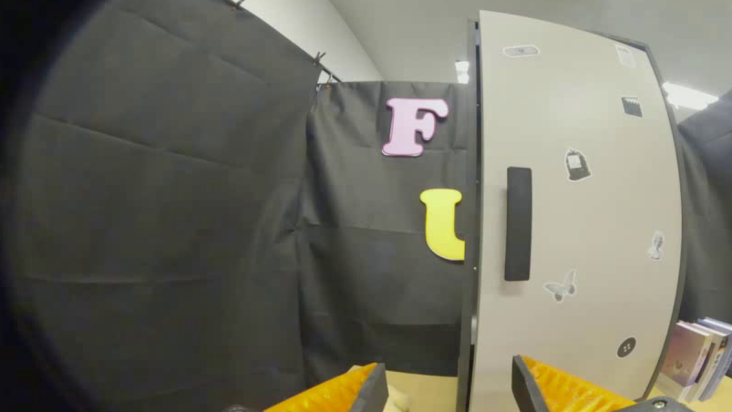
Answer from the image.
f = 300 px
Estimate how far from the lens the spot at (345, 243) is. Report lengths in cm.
Around 112.4 centimetres.
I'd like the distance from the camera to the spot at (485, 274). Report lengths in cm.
The camera is 35.1 centimetres from the spot at (485, 274).
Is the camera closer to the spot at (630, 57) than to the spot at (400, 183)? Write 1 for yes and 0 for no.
1
